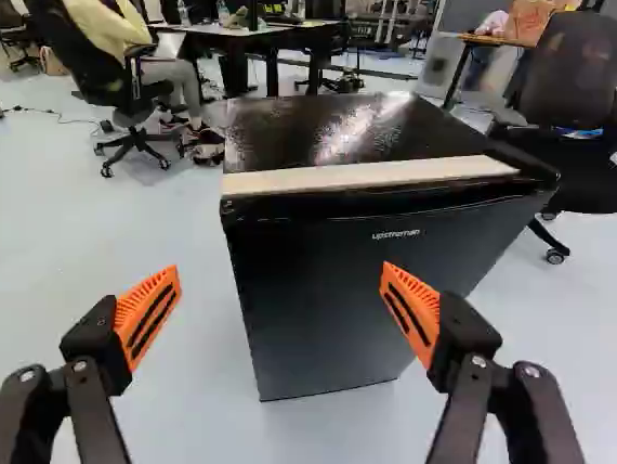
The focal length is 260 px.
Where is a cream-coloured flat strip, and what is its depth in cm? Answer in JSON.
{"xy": [369, 174], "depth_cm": 35.9}
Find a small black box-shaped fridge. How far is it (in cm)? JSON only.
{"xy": [318, 301], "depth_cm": 45.6}
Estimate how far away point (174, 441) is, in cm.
74.3
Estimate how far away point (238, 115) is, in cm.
52.1
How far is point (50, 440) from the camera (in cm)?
9.7
